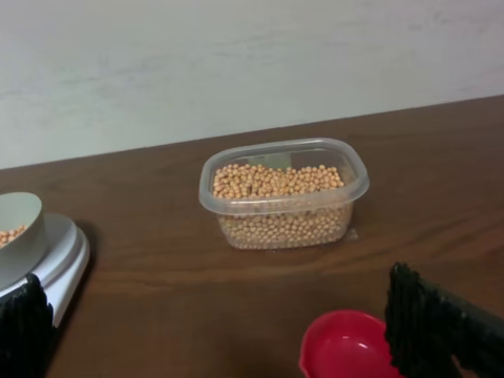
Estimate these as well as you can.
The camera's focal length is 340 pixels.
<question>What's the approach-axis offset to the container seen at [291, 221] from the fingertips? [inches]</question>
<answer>8 in</answer>
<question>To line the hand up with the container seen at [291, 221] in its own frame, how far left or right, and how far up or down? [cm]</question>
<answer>8 cm right, then 9 cm down</answer>
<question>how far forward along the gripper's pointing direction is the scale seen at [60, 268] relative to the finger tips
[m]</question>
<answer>0.20 m</answer>
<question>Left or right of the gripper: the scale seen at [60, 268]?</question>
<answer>left</answer>
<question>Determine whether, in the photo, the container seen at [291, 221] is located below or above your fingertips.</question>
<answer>above</answer>
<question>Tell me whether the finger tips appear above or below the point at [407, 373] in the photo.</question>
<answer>above</answer>
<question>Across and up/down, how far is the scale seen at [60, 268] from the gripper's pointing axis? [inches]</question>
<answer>6 in left, then 6 in down</answer>
